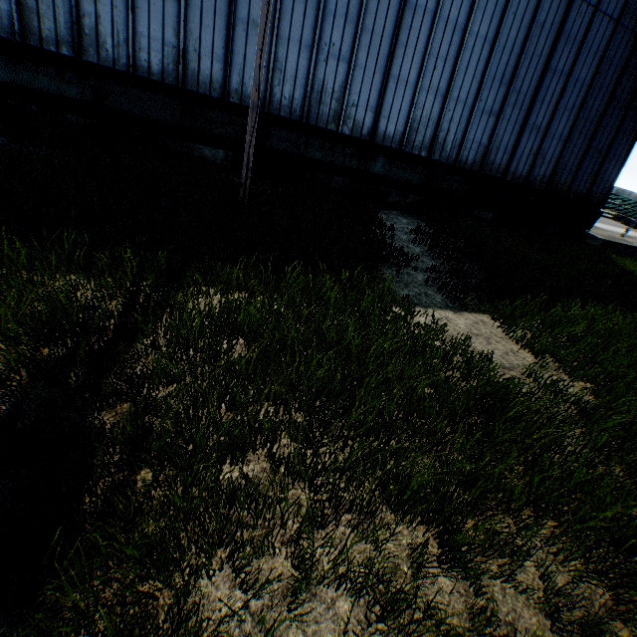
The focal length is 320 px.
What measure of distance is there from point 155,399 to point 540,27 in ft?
63.7

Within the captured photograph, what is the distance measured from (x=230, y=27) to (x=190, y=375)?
12162 mm

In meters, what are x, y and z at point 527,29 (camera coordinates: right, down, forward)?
(8.50, -11.79, 12.98)

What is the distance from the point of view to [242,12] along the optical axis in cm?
1041

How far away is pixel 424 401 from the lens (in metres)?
4.23

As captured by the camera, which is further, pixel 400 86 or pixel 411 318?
pixel 400 86

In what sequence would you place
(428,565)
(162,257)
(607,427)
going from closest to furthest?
(428,565) < (607,427) < (162,257)

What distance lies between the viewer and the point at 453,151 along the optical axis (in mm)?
14250

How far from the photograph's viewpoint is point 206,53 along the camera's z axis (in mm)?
10594

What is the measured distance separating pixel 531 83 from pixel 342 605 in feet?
63.3

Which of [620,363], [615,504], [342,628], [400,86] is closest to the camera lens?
[342,628]

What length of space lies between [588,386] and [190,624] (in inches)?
276

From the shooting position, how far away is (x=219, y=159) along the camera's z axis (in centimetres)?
1196

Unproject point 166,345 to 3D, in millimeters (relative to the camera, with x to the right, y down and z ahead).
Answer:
(-1925, 347, 4039)

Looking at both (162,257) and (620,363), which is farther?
(620,363)

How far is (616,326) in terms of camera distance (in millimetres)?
8617

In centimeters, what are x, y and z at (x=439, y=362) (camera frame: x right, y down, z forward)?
(195, 71, 513)

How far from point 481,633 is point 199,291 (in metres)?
5.03

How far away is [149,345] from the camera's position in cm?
396

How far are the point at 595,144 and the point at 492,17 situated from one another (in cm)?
862

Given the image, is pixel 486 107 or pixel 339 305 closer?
pixel 339 305

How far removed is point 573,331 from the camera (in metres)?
7.48

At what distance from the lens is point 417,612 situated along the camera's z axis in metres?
2.64
